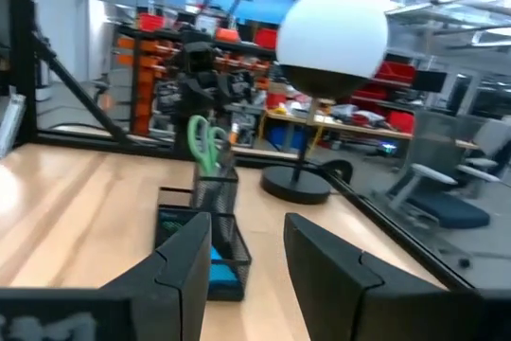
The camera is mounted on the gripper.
1. fingers to the organizer seen at (214,188) how far
A. 2 inches
B. 6 inches
C. 4 inches
D. 11 inches
D.
2. How much further along its pointing direction must the tool tip go to reach the level of the green-handled scissors?
A. 8 inches
B. 14 inches
C. 4 inches
B.
3. Do I correct left or right to get aligned with the green-handled scissors?
A. left
B. right
A.
